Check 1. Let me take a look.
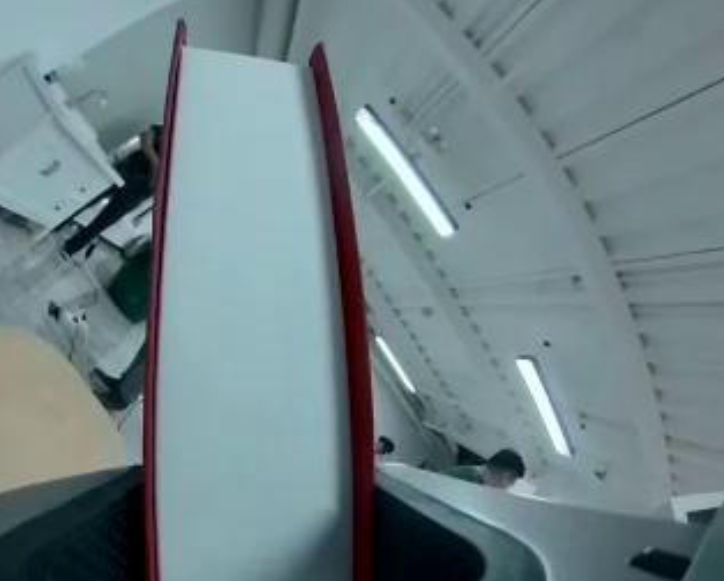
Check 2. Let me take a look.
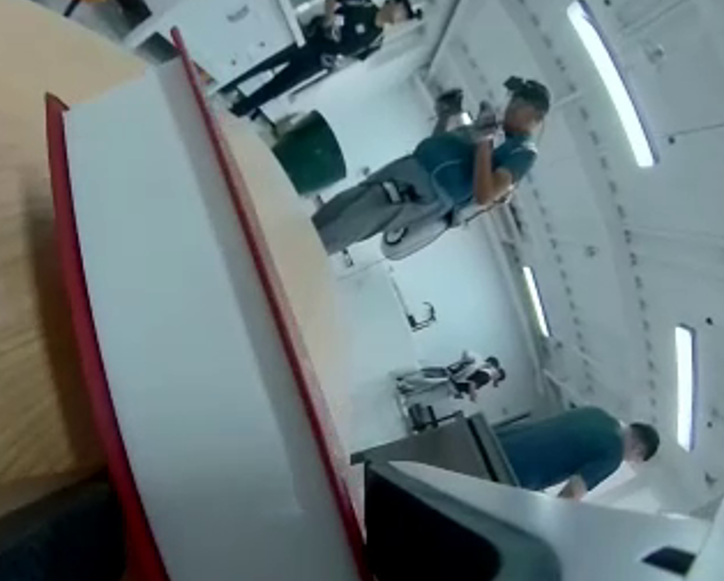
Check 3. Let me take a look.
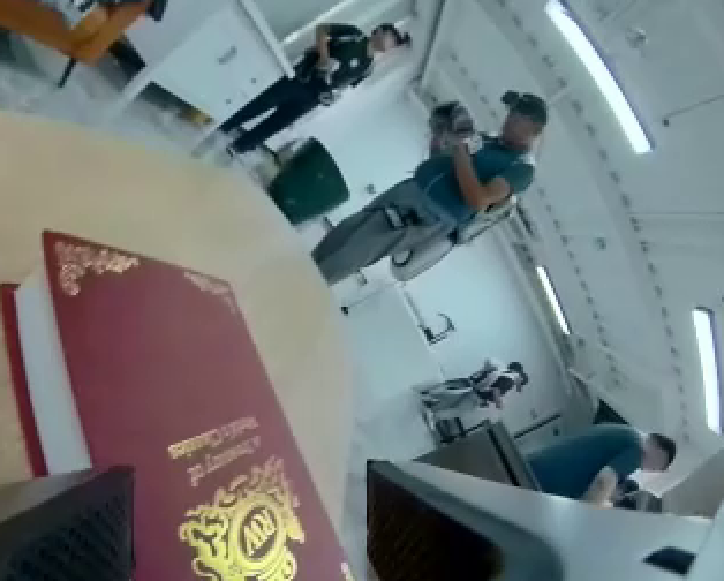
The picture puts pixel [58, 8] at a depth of 56 centimetres.
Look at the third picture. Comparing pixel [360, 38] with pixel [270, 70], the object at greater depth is pixel [360, 38].
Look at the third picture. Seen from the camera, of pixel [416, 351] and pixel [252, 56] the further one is pixel [416, 351].
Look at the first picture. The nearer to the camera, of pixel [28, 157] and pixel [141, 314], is pixel [28, 157].
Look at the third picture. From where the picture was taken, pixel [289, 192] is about 316 centimetres away.
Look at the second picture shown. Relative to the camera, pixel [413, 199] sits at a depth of 169 centimetres.
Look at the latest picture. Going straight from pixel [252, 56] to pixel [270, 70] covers 27 centimetres.
